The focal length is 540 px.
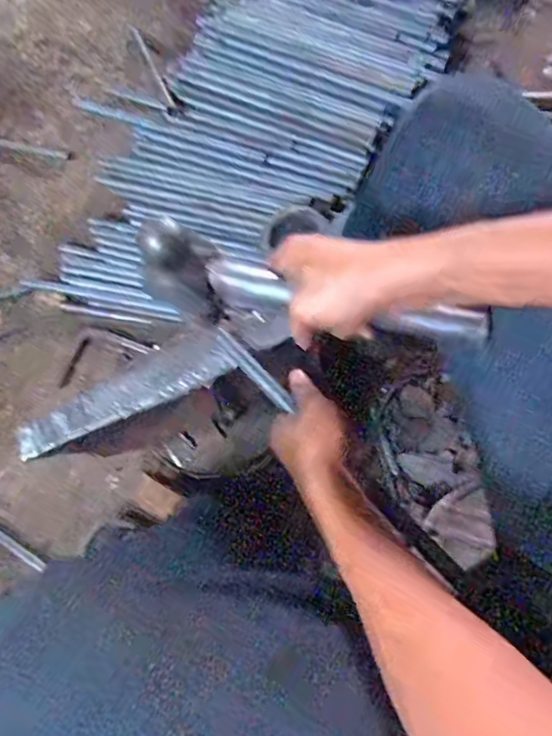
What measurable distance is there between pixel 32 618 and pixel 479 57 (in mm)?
1227

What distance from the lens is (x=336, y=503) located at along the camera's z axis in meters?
0.36

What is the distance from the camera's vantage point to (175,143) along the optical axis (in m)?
0.91

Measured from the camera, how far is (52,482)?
31.94 inches

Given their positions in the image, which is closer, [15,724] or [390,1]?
[15,724]

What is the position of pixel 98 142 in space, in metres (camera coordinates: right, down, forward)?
(-0.321, -0.407, 0.977)

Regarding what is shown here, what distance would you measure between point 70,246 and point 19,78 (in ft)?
1.28

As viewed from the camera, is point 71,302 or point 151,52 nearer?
point 71,302

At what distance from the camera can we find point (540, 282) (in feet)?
1.09

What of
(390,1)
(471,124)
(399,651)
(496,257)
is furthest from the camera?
(390,1)

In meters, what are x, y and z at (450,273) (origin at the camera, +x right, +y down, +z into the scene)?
(0.111, -0.060, 0.344)

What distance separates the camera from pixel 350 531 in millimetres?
342

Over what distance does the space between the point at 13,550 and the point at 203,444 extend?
350 millimetres

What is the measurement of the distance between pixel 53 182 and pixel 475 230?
0.85m

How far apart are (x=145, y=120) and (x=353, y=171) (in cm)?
36.2

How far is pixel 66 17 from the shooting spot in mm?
1078

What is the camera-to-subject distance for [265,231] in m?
0.82

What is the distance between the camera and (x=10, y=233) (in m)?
0.94

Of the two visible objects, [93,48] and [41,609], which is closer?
[41,609]

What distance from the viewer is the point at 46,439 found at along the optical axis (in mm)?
496

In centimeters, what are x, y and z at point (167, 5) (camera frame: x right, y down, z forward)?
(-22.5, -74.9, 111.8)

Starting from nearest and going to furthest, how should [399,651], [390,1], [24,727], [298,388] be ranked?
[399,651]
[298,388]
[24,727]
[390,1]

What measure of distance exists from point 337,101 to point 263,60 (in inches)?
5.66
